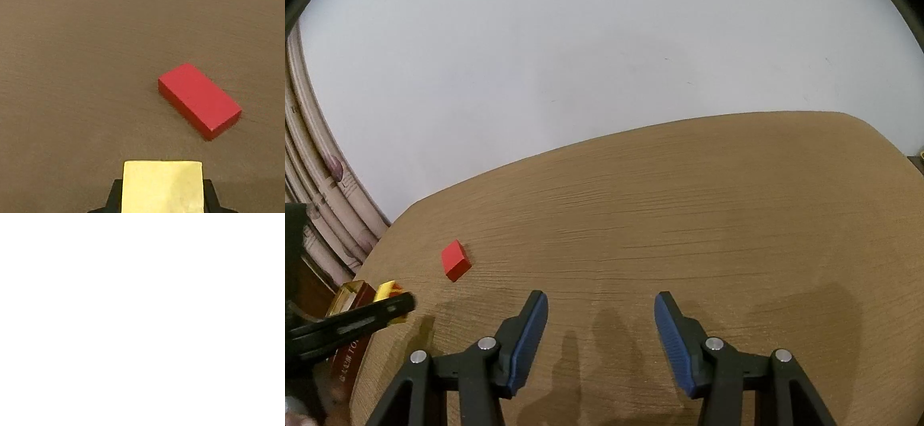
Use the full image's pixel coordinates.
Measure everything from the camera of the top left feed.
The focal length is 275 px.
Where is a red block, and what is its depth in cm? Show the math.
Pixel: (200, 106)
Endpoints: (170, 70), (228, 128)
Size in pixels = √((228 - 170)² + (128 - 70)²) = 82 px
Actual size ≈ 6.3 cm
Distance = focal length × actual size / size in pixels = 275 × 6.3 / 82 = 21.1 cm
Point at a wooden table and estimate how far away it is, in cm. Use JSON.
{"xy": [76, 65], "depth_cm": 24.1}
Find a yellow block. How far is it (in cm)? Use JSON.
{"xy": [162, 198], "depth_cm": 9.6}
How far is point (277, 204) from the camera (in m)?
0.163
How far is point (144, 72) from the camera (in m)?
0.234
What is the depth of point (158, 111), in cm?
20.9
